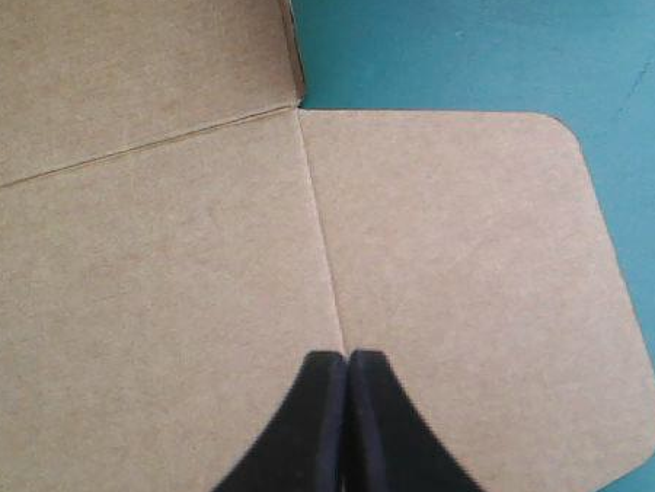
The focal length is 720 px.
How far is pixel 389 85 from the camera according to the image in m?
0.273

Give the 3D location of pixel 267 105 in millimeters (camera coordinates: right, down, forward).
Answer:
(-23, -53, 270)

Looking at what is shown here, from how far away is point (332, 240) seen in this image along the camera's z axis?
25.2 cm

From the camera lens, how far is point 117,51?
289mm

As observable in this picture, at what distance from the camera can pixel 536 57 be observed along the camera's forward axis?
0.861 feet

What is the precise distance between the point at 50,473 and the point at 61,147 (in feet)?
0.398

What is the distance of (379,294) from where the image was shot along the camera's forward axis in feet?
0.796

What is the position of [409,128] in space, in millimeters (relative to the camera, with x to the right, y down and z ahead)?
(30, -42, 258)

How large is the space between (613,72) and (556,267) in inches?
3.04

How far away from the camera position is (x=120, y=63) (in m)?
0.287

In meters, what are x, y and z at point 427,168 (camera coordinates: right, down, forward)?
(0.035, -0.027, 0.252)

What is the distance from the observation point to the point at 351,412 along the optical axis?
0.325ft

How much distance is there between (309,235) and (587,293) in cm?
9.5

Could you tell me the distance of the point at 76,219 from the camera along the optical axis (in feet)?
0.907

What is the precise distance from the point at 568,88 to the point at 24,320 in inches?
8.58

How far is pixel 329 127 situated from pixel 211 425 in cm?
11.3

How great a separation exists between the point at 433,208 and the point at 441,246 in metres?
0.014

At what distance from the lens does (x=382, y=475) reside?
82mm
